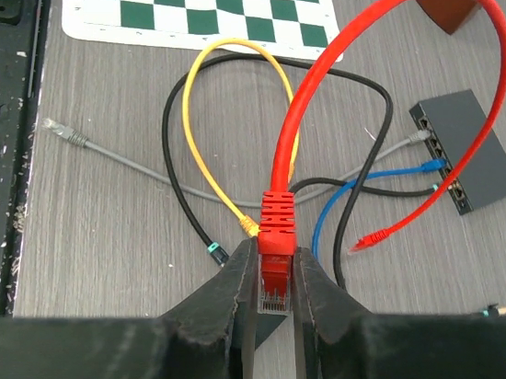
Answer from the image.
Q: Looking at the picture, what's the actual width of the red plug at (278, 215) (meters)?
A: roughly 0.011 m
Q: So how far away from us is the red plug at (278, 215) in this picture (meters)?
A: It's about 0.137 m away.
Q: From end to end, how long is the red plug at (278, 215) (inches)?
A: My estimate is 1.7 in.
